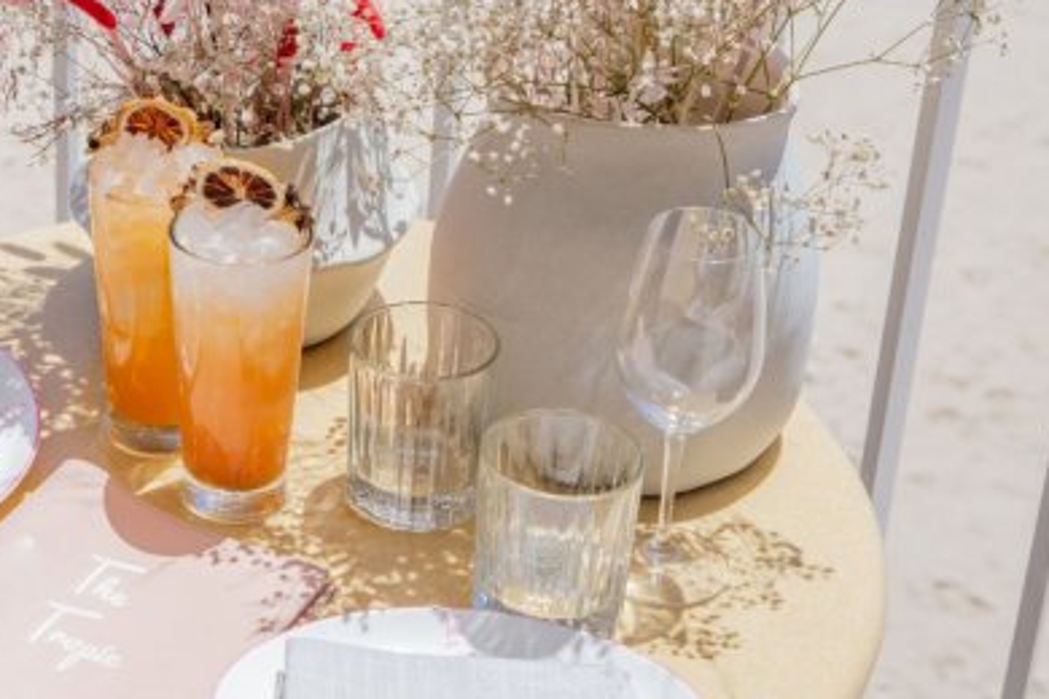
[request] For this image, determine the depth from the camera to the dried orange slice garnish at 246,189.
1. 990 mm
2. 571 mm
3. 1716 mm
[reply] 3. 1716 mm
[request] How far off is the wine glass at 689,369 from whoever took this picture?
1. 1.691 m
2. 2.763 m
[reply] 1. 1.691 m
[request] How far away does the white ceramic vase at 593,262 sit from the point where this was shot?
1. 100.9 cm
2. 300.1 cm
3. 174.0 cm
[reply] 3. 174.0 cm
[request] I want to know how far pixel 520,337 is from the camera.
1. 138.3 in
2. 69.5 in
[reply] 2. 69.5 in
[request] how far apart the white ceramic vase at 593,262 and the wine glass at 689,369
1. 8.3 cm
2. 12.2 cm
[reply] 1. 8.3 cm
